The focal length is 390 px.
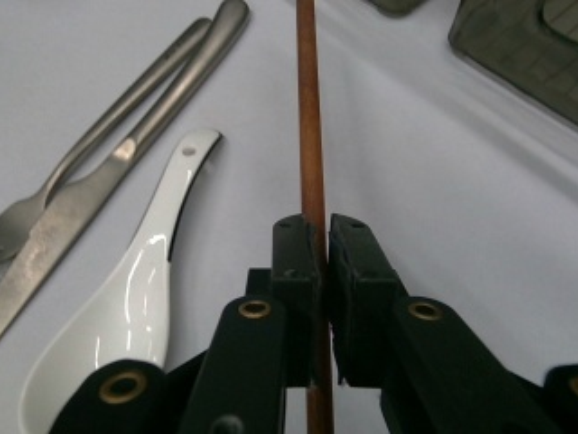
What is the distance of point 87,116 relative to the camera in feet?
0.640

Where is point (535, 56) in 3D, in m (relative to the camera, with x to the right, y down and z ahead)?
(0.102, -0.066, 0.164)

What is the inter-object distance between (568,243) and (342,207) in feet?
0.281

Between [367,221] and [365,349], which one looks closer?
[365,349]

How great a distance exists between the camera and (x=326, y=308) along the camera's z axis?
0.287 ft

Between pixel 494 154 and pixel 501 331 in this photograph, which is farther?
pixel 494 154

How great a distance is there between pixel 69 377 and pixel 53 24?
0.211 metres

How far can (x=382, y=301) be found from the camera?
7.3cm

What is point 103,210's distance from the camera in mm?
170

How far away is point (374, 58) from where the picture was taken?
0.645 ft

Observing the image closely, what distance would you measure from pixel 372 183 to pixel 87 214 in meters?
0.123

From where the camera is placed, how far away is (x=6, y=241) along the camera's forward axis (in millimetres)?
162

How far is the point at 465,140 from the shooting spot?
0.568 feet

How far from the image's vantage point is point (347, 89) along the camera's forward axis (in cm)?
19.0

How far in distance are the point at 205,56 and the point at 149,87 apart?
1.28 inches

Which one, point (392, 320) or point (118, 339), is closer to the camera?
point (392, 320)

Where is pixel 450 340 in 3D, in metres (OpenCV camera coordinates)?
(0.025, 0.019, 0.062)
